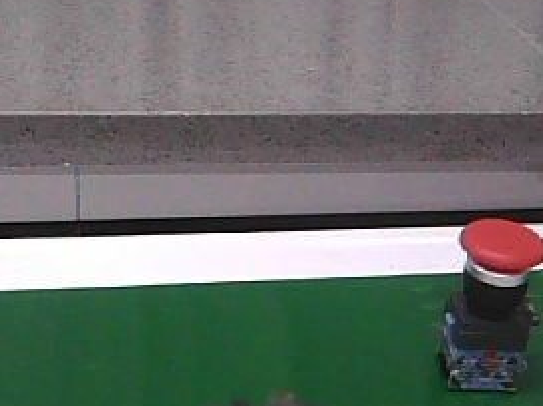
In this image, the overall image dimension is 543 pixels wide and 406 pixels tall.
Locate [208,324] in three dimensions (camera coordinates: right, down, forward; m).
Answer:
(-0.032, 0.061, 0.491)

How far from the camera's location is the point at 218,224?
720 millimetres

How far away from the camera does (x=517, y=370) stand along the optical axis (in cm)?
45.4

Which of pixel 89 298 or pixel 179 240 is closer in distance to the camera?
pixel 89 298

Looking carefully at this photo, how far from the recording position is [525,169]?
734 millimetres

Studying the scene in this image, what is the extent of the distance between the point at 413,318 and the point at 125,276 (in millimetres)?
226

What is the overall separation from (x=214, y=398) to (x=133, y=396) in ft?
0.119

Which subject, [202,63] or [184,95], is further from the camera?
[202,63]

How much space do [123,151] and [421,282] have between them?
23.6 cm

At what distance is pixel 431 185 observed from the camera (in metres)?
0.731

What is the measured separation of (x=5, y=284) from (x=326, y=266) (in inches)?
8.50

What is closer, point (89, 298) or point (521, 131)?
point (89, 298)

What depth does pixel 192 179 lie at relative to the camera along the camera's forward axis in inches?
27.41

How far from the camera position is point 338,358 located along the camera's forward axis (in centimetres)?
47.2

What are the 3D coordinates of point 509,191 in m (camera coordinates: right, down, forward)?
(0.179, -0.008, 0.745)

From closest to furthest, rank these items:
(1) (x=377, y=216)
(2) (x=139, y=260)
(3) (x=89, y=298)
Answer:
(3) (x=89, y=298), (2) (x=139, y=260), (1) (x=377, y=216)

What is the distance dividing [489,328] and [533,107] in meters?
0.300

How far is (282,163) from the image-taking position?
69.1 centimetres

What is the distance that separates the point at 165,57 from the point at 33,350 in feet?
1.120

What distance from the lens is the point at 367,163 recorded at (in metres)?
0.702

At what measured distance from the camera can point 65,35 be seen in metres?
0.779

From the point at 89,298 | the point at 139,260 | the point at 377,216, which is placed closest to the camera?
the point at 89,298

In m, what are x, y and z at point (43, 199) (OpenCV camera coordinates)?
(-0.159, -0.002, 0.685)
